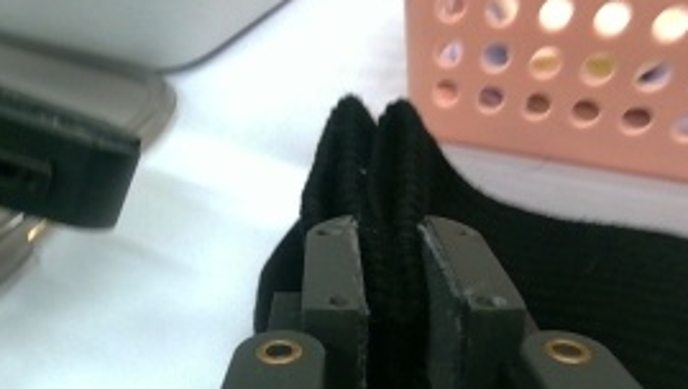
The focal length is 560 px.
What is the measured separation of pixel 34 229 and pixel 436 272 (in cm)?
15.3

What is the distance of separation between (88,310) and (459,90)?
13.4 cm

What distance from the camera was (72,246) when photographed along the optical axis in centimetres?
18.0

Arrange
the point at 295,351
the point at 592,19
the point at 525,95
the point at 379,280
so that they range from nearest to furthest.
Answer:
the point at 295,351 → the point at 379,280 → the point at 592,19 → the point at 525,95

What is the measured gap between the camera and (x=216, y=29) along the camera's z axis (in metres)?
0.262

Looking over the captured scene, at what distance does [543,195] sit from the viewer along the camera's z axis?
183 mm

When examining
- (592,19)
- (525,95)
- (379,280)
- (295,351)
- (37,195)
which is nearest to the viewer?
(295,351)

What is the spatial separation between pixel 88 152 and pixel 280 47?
0.506ft

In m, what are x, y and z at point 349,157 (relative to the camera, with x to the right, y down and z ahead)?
(0.001, -0.008, 0.126)

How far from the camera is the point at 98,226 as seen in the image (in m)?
0.141

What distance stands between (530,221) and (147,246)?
11.8 centimetres

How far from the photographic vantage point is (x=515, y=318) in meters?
0.072

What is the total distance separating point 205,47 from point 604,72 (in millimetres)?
172

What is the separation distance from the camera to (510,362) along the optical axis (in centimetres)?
7.1

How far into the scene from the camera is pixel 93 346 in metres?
0.150

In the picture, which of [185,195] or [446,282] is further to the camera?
[185,195]

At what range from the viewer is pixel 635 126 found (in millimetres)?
175

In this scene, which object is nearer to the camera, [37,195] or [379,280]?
[379,280]

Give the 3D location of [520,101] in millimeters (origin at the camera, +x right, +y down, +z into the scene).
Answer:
(57, -30, 182)

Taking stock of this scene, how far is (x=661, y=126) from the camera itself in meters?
0.170

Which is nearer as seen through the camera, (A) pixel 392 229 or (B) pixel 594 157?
(A) pixel 392 229

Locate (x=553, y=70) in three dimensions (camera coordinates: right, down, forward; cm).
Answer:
(6.3, -3.7, 17.1)

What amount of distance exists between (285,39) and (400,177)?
0.599 feet
